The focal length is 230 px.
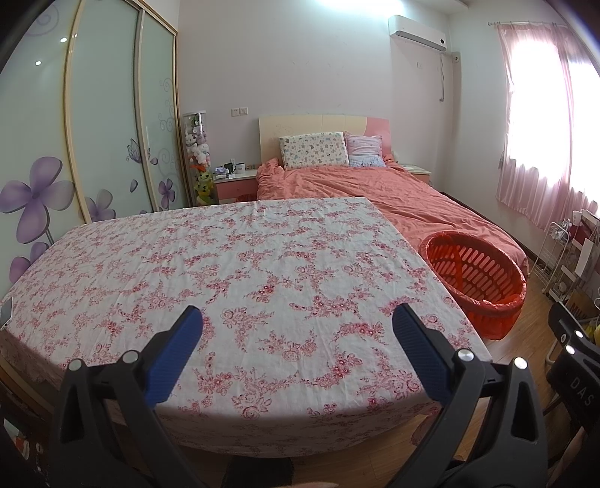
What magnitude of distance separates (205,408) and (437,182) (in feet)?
11.51

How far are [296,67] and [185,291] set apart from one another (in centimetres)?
249.3

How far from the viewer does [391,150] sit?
2.49 meters

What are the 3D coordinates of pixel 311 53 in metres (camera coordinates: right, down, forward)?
(0.132, -2.038, 1.821)

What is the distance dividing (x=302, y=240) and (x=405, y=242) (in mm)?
219

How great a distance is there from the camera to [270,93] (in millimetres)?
2005

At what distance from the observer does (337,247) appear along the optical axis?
0.44 m

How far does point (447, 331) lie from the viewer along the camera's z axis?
0.25 m

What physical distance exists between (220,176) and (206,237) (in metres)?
1.81

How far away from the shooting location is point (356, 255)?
0.41 metres

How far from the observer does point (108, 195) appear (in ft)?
3.29

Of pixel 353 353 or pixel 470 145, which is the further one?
pixel 470 145

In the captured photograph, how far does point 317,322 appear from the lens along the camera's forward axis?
28.4 centimetres

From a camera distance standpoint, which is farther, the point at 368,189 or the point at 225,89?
the point at 225,89

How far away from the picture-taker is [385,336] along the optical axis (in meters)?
0.26

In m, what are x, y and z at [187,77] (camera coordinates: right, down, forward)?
(-1.173, -1.774, 1.739)

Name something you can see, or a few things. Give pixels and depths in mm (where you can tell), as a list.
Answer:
- table (224,270): 380 mm
- wardrobe (93,131)

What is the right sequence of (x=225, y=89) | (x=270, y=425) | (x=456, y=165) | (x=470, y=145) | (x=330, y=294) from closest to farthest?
(x=270, y=425)
(x=330, y=294)
(x=225, y=89)
(x=470, y=145)
(x=456, y=165)
